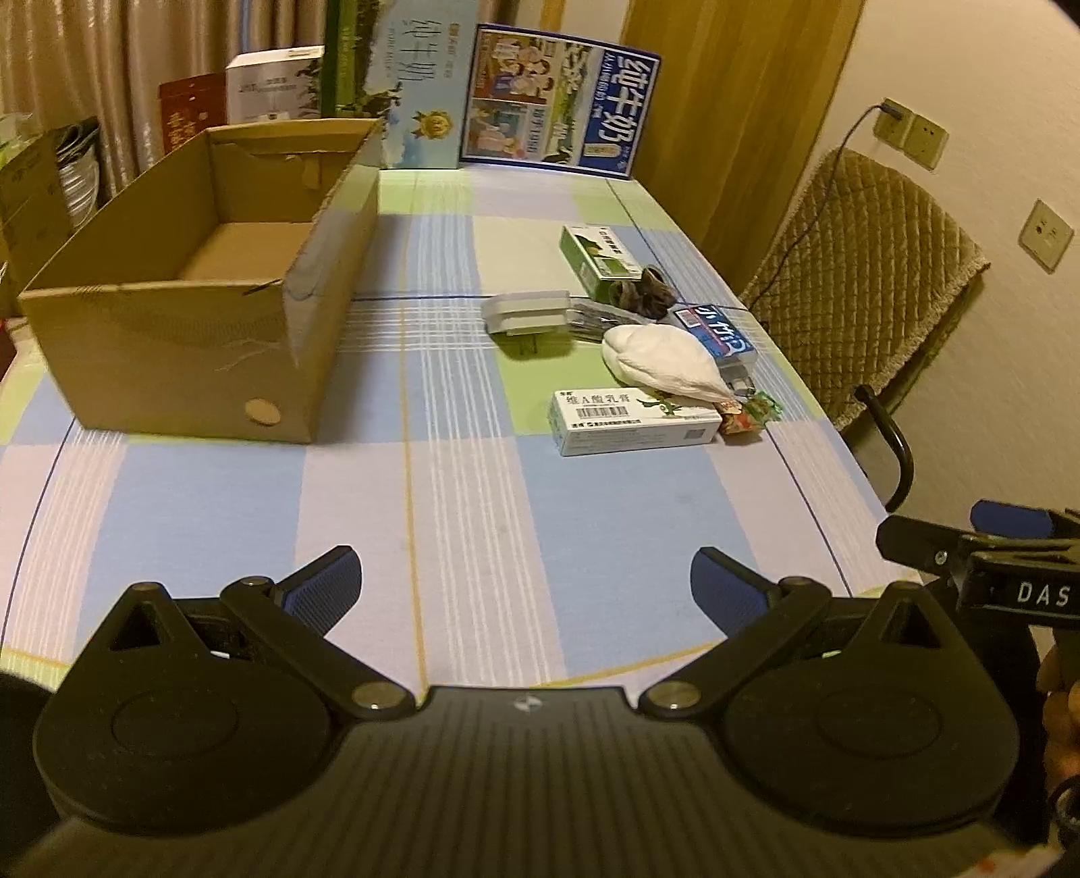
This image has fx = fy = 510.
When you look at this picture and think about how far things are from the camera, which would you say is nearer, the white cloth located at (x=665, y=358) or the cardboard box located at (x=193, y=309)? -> The cardboard box is nearer.
